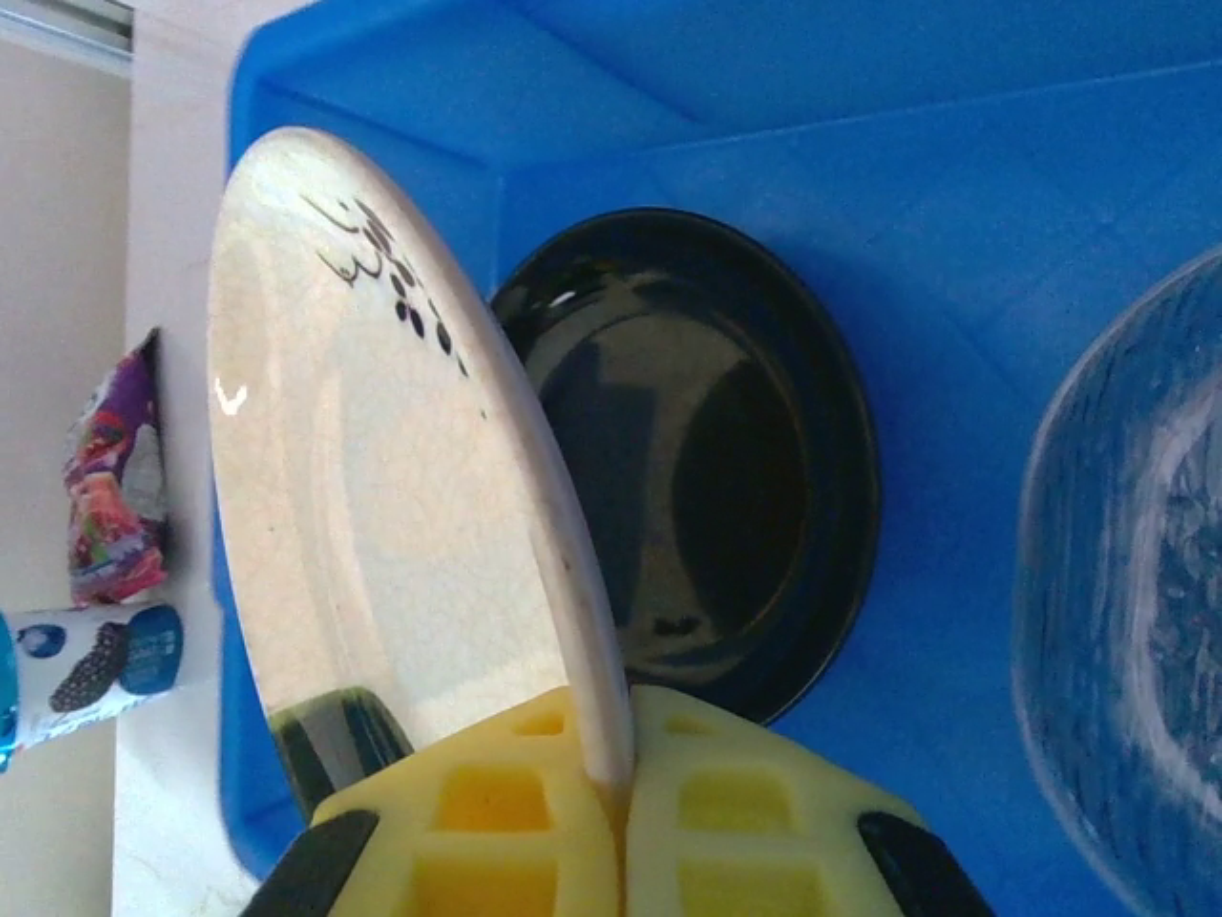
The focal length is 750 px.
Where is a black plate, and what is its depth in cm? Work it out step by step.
Position in the image: (694, 377)
Opposite edges: (627, 211), (804, 691)
Size in the image = √((804 - 627)² + (691 - 211)²) = 512 px
Physical size ≈ 13.1 cm
Depth = focal length · physical size / size in the image = 750 · 13.1 / 512 = 19.2 cm
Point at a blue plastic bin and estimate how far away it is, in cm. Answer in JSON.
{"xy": [978, 172], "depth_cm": 17.3}
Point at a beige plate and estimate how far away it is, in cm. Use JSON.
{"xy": [413, 564], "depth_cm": 14.5}
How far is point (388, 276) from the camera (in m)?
0.116
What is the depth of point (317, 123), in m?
0.216
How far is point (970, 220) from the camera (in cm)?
17.5
